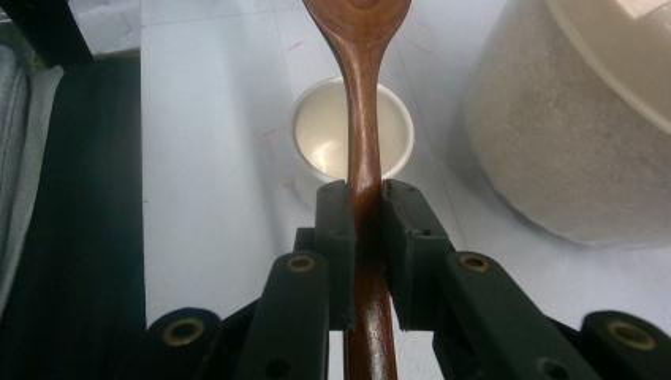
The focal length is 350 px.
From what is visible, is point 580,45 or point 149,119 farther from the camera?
point 149,119

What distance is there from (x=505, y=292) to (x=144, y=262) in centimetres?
21.1

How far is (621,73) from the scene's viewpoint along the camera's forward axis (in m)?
0.108

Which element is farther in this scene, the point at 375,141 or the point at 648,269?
the point at 648,269

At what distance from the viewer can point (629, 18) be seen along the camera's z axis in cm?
10.2

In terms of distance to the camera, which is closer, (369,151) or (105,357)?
(369,151)

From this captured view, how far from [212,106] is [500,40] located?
0.624 ft

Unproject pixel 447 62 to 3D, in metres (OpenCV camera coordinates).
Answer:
(0.090, -0.102, 0.276)

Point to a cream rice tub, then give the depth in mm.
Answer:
[578,135], 145 mm

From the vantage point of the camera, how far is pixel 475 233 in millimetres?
227

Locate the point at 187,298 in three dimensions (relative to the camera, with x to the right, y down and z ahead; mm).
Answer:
(-88, 65, 204)

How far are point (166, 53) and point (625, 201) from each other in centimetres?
30.1

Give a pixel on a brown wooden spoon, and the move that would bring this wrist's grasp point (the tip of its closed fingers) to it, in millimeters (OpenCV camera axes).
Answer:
(363,102), offset (-1, -32, -12)

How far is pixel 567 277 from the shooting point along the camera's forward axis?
22.0 centimetres

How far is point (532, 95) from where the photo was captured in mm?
158

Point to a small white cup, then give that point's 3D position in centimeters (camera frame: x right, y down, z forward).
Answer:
(317, 135), at (-1.1, -3.3, 20.8)

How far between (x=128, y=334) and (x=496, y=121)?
0.304 meters

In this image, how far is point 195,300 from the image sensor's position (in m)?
0.204

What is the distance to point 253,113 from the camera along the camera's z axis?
0.249 meters

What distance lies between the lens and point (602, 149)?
0.458 ft
